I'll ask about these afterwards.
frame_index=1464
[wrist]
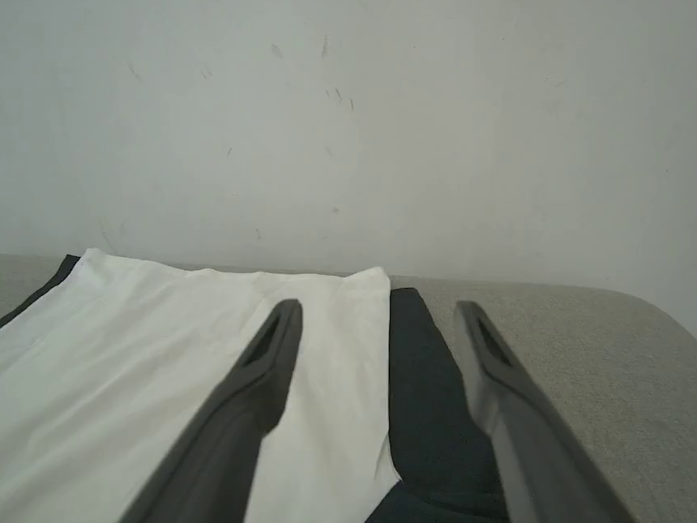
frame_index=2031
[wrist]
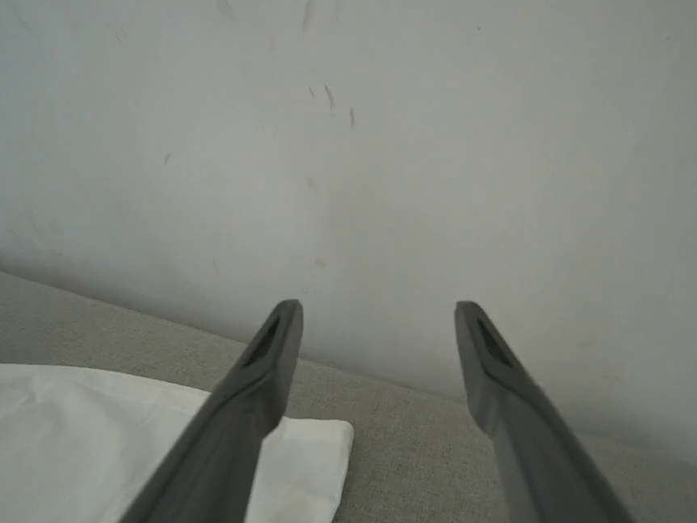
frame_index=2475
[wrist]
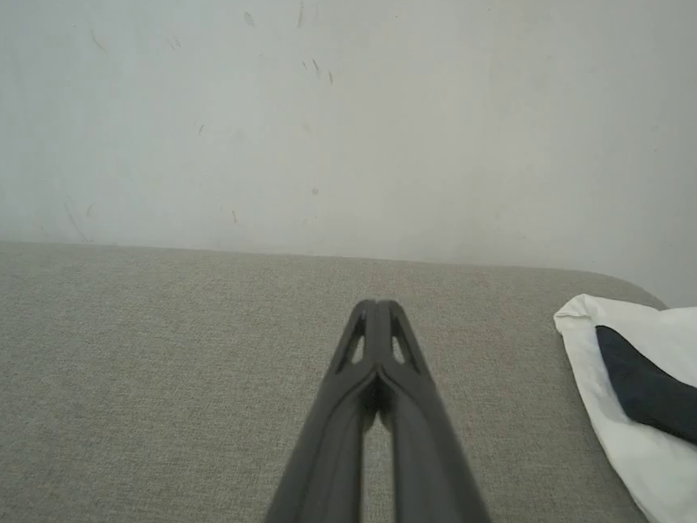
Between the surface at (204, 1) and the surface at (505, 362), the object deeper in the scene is the surface at (204, 1).
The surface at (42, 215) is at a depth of 0.661 meters.
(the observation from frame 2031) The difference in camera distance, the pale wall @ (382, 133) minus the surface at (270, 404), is 0.216 meters.
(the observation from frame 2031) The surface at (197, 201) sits 0.408 meters from the camera.
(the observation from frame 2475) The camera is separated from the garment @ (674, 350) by 0.282 meters.
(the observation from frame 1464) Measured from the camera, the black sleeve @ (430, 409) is 0.286 meters away.
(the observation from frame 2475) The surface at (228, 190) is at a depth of 0.605 meters.
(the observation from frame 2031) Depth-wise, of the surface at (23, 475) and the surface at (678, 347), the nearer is the surface at (23, 475).
